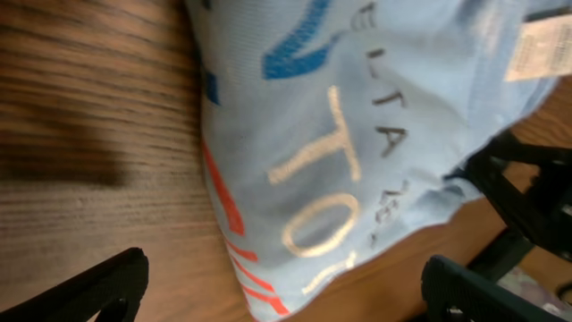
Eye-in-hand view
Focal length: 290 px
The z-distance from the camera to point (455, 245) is 37.8 centimeters.
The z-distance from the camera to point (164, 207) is 12.1 centimeters.
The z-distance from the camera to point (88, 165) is 9.6 centimeters.
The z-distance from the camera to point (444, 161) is 14.9 centimeters.
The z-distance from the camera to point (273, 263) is 12.5 centimeters.
